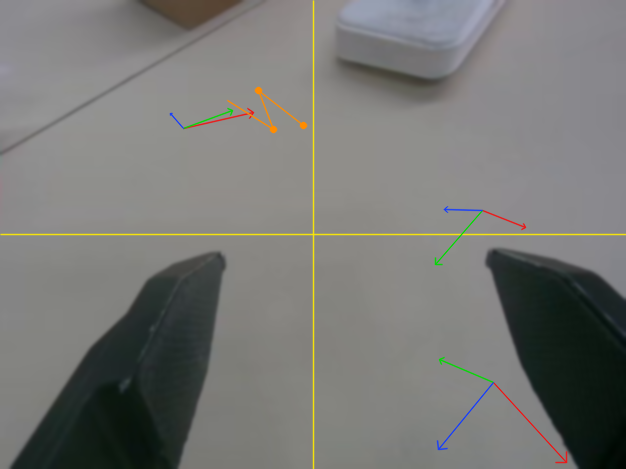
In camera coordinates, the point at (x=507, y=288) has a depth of 9.4 cm.
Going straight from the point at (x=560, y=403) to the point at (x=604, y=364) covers 1.6 cm.
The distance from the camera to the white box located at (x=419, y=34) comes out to 23.0 cm.
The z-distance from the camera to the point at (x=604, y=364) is 6.1 cm.
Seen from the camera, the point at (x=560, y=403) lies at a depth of 7.3 cm.
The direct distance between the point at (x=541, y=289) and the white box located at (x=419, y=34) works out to 20.3 cm.
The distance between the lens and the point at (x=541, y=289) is 7.7 cm.
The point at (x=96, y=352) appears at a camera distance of 5.9 cm.
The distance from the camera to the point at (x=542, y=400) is 7.9 cm.
